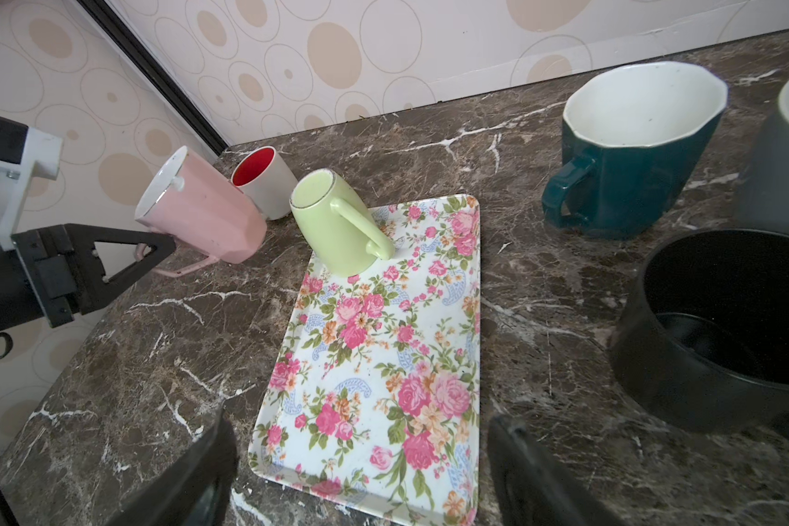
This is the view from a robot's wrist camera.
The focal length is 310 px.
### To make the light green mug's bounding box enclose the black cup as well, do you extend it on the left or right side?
right

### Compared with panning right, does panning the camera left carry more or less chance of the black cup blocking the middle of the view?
less

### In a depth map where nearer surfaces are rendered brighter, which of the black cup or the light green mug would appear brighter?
the black cup

